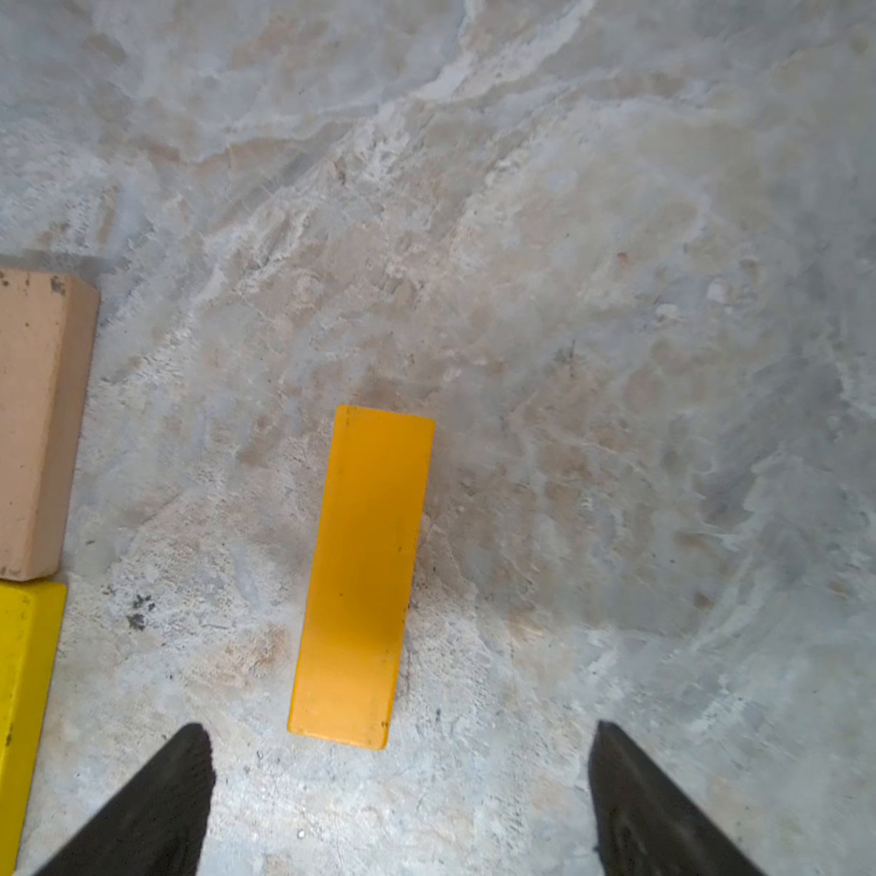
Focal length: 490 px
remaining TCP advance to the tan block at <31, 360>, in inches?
about 3.5 inches
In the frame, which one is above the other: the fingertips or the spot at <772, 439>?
the spot at <772, 439>
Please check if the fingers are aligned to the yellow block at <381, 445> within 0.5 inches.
no
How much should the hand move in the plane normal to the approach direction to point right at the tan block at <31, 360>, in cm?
left 11.5 centimeters, up 4.7 centimeters
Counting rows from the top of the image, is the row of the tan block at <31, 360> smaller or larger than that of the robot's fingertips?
smaller
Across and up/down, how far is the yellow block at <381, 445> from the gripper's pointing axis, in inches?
left 0.2 inches, up 1.1 inches
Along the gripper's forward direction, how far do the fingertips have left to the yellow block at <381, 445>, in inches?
about 2.7 inches
